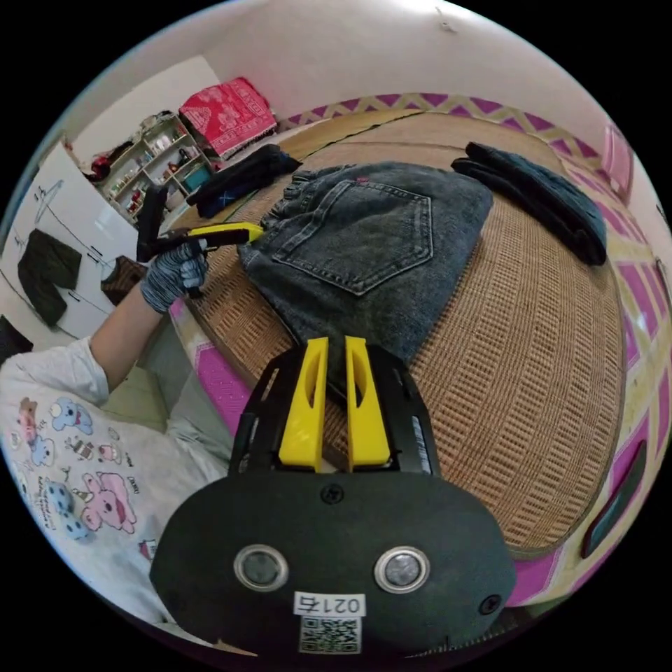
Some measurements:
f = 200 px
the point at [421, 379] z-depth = 16.1 cm
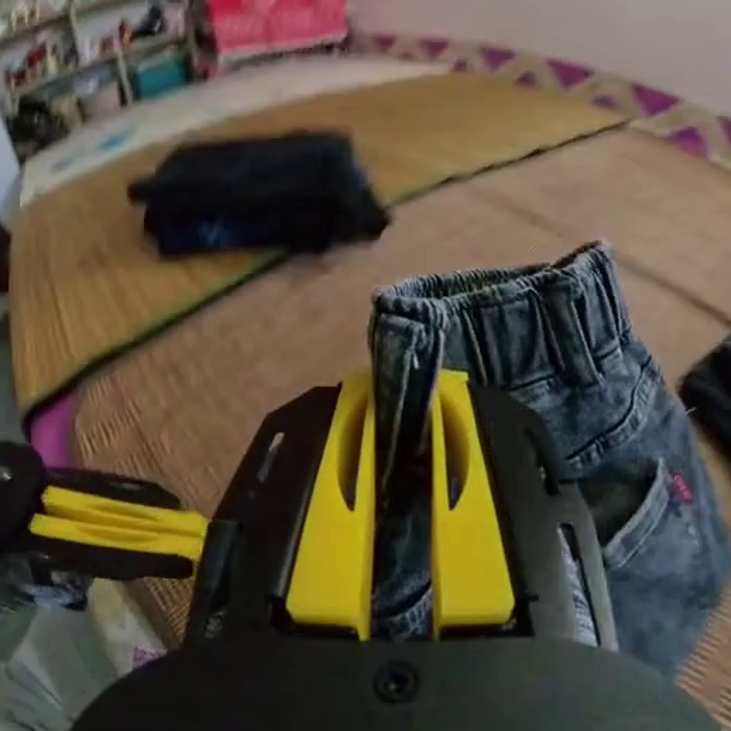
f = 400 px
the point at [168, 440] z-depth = 40.8 cm
